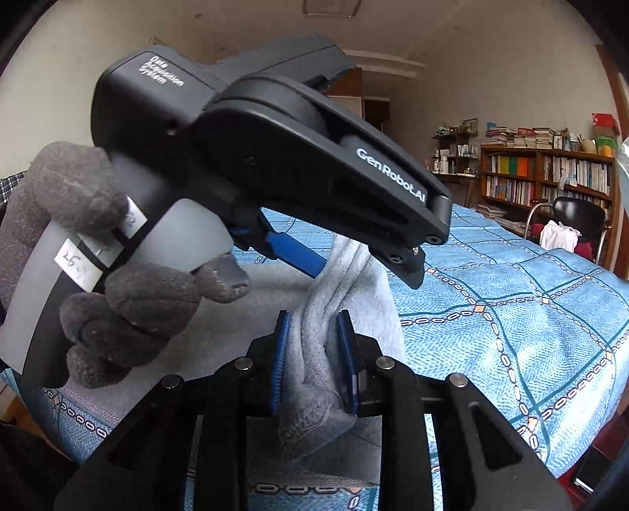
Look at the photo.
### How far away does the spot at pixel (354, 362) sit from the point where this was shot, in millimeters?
83 mm from the camera.

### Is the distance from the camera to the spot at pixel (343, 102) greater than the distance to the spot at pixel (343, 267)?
yes

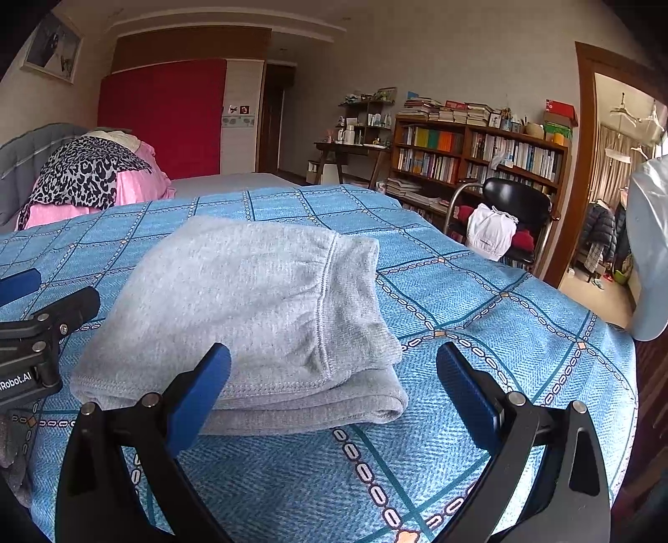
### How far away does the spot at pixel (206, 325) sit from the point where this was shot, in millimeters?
169 mm from the camera.

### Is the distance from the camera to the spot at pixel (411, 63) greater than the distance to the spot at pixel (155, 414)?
yes

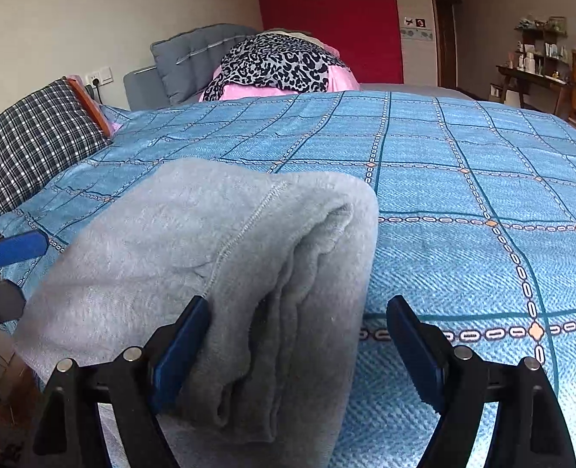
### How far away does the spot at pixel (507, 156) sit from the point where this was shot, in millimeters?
305 mm from the camera.

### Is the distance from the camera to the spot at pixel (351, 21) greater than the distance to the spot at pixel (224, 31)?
yes

